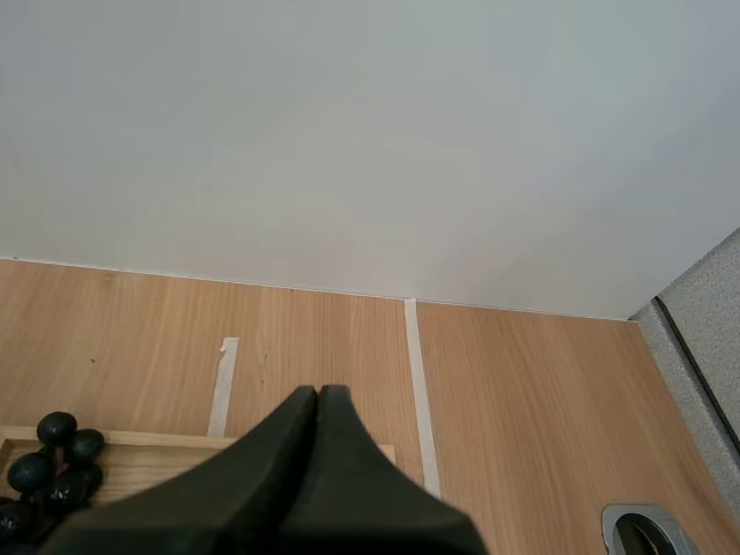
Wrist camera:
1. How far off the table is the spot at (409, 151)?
Measured up from the table, the spot at (409, 151) is at 17.0cm.
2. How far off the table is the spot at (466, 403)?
The spot at (466, 403) is 0.0cm above the table.
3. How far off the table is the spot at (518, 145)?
The spot at (518, 145) is 18.9cm above the table.
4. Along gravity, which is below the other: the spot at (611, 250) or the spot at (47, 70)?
Of the spot at (611, 250) and the spot at (47, 70), the spot at (611, 250) is lower.
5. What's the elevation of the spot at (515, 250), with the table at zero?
Measured up from the table, the spot at (515, 250) is at 8.7cm.
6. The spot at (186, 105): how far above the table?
The spot at (186, 105) is 17.7cm above the table.
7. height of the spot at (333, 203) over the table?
Measured up from the table, the spot at (333, 203) is at 11.3cm.
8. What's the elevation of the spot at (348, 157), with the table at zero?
The spot at (348, 157) is 15.7cm above the table.
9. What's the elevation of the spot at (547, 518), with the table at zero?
Measured up from the table, the spot at (547, 518) is at 0.0cm.
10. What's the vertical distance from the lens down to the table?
The camera is 34.7cm above the table.
